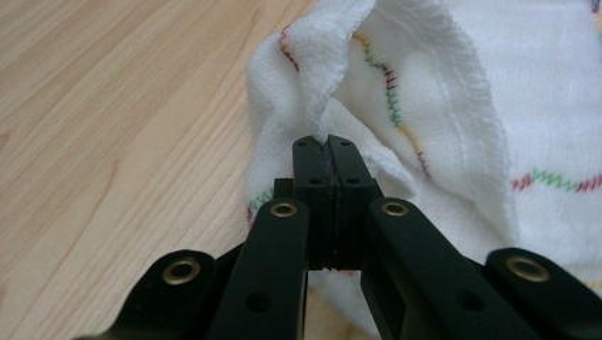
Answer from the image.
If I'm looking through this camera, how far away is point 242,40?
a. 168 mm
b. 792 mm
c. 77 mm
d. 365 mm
a.
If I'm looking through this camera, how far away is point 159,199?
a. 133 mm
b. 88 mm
a.
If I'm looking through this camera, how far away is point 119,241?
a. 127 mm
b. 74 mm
a.
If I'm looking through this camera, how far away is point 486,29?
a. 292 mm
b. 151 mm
b.
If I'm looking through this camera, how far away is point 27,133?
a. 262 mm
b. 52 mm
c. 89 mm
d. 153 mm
d.
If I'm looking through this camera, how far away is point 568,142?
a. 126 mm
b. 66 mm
a.
